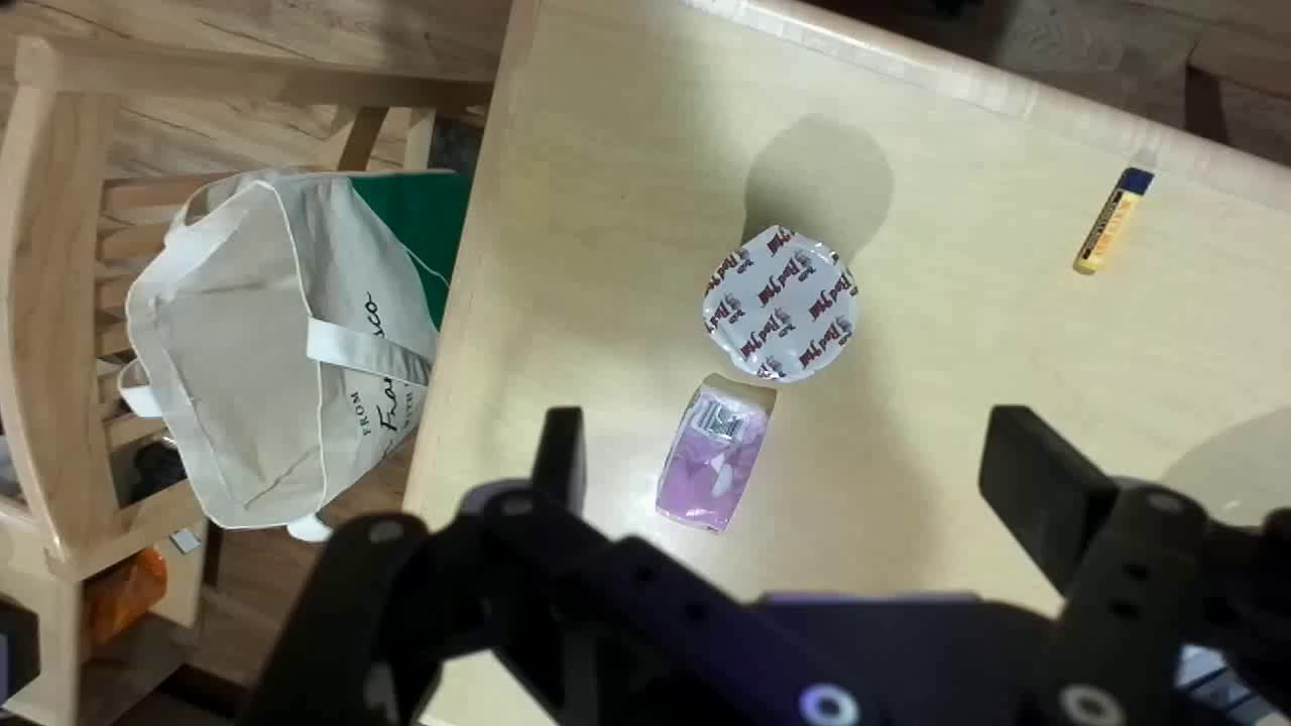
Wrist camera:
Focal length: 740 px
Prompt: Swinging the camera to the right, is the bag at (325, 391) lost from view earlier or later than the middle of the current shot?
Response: Earlier.

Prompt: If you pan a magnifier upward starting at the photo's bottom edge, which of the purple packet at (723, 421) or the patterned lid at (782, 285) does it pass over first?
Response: The purple packet.

